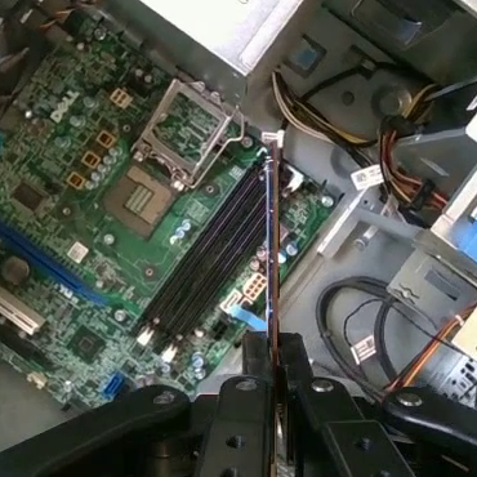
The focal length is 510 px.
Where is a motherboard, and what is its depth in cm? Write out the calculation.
Position in the image: (97, 250)
Edges: (17, 369), (210, 94)
Span in pixels = sqrt((210 - 17)**2 + (369 - 94)**2) = 336 px
Physical span ~ 24.8 cm
Distance = focal length * physical span / span in pixels = 510 * 24.8 / 336 = 37.6 cm
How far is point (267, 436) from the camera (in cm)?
9.3
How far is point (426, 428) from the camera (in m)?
0.10
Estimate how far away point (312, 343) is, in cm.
38.4
